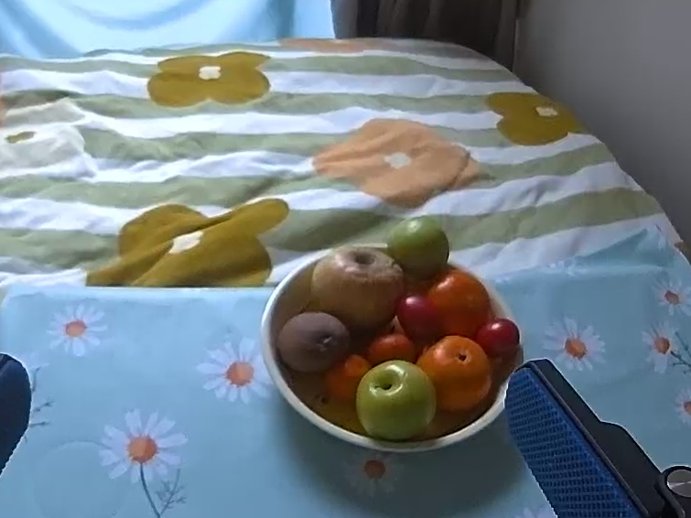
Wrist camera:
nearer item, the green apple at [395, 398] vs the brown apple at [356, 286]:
green apple
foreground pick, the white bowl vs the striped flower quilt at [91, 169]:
white bowl
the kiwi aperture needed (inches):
2.0
